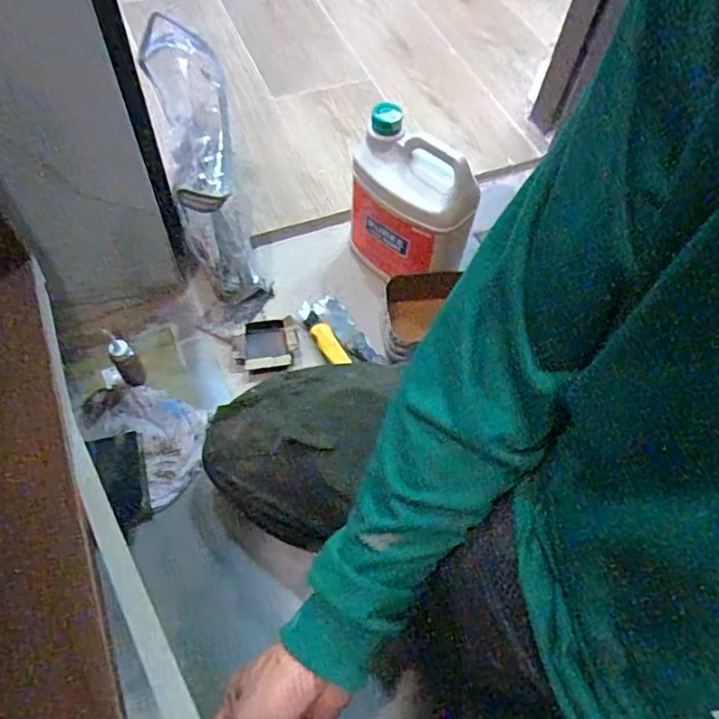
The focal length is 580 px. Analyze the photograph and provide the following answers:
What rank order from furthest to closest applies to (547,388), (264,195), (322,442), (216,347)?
(264,195) → (216,347) → (322,442) → (547,388)

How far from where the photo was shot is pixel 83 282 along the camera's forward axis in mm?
792

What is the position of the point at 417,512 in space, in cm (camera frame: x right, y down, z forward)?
(3.8, 10.1, 38.4)

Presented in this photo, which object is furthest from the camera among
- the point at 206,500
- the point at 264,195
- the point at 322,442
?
the point at 264,195

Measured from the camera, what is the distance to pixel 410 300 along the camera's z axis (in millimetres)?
853

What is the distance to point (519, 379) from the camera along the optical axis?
35.2 centimetres

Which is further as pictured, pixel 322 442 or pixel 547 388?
pixel 322 442

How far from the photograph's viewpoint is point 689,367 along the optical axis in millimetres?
307

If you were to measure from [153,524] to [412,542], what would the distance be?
0.416 m

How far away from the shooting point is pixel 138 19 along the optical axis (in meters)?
1.141

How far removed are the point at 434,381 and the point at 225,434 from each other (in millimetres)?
338

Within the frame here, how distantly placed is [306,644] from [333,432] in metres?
0.186

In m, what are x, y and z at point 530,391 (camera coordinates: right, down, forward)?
(0.103, 0.019, 0.350)

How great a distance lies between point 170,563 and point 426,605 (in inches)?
15.12

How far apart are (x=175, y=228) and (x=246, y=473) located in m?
0.399

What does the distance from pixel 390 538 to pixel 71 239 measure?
59.6 cm

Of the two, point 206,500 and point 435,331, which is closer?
point 435,331

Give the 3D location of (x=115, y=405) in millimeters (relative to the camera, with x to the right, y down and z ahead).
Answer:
(-314, 59, 750)

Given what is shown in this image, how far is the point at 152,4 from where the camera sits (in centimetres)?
110.3

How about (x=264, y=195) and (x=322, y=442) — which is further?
(x=264, y=195)

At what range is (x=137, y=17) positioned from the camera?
1.135 metres

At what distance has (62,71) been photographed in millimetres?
570

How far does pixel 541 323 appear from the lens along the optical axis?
342mm
